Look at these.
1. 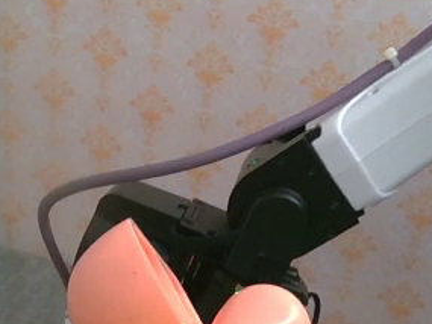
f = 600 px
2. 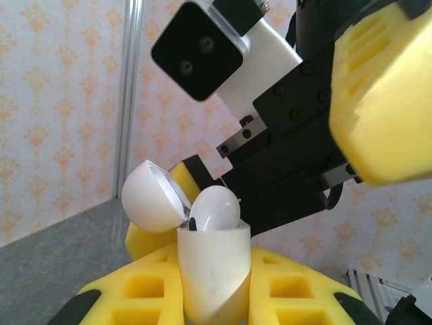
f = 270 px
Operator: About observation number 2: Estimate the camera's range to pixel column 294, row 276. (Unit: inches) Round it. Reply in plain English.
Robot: Pixel column 294, row 276 sits 3 inches from the camera.
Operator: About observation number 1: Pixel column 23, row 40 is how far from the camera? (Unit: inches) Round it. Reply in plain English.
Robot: The image puts pixel column 23, row 40 at a depth of 32 inches.
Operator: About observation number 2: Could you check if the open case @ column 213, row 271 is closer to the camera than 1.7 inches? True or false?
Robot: false
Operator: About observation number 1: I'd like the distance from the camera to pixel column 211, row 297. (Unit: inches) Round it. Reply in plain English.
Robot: Pixel column 211, row 297 sits 14 inches from the camera.
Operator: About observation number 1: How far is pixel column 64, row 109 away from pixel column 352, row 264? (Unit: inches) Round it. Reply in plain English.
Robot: The straight-line distance between pixel column 64, row 109 and pixel column 352, row 264 is 17 inches.
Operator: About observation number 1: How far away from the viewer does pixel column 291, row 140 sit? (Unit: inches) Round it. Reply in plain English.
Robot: Pixel column 291, row 140 sits 13 inches from the camera.
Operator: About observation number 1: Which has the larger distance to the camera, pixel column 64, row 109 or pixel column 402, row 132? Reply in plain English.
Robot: Of pixel column 64, row 109 and pixel column 402, row 132, the more remote from the camera is pixel column 64, row 109.
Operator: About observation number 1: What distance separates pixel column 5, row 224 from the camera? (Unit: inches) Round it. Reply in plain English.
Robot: The distance between the lens and pixel column 5, row 224 is 35 inches.
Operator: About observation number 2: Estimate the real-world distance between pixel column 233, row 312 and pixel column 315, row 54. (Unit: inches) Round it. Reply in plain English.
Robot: The straight-line distance between pixel column 233, row 312 and pixel column 315, row 54 is 4 inches.
